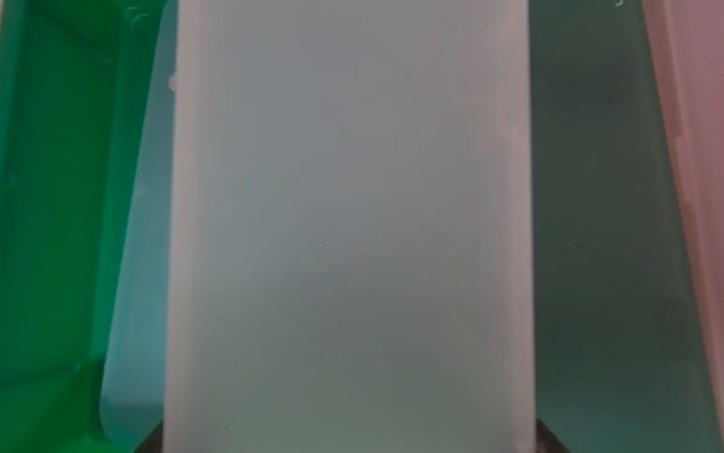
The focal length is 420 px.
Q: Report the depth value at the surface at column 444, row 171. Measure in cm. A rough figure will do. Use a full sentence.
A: The distance between the camera and the surface at column 444, row 171 comes out to 8 cm.
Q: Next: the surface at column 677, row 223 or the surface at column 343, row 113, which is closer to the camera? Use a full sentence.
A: Of the surface at column 677, row 223 and the surface at column 343, row 113, the lower depth value goes to the surface at column 343, row 113.
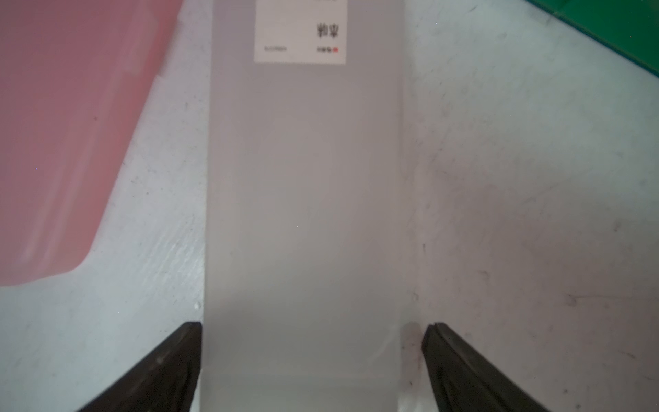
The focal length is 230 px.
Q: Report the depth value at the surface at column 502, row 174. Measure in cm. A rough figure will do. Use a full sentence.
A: The distance between the camera and the surface at column 502, row 174 comes out to 11 cm.
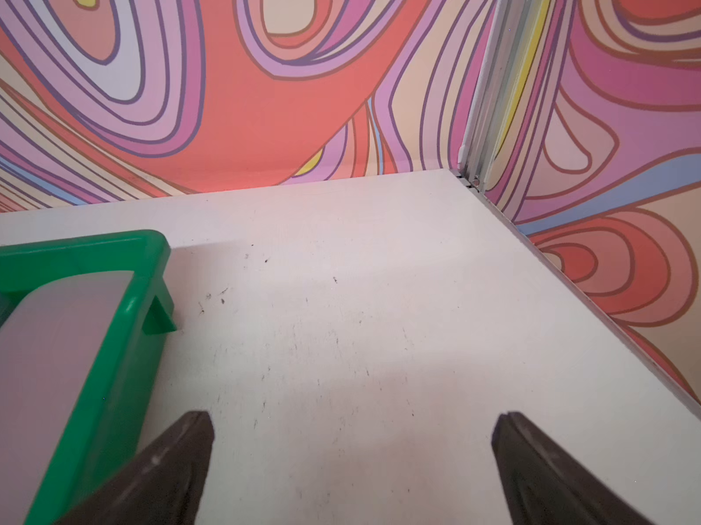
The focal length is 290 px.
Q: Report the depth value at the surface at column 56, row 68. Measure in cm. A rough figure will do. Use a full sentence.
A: The distance between the camera and the surface at column 56, row 68 comes out to 33 cm.
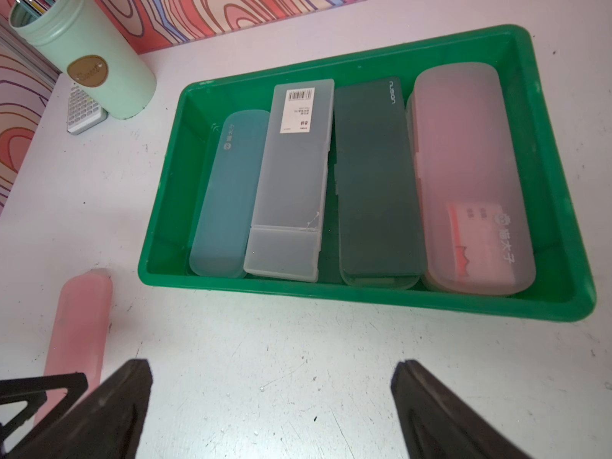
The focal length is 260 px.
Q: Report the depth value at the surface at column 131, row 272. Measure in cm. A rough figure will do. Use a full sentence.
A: The distance between the camera and the surface at column 131, row 272 comes out to 33 cm.
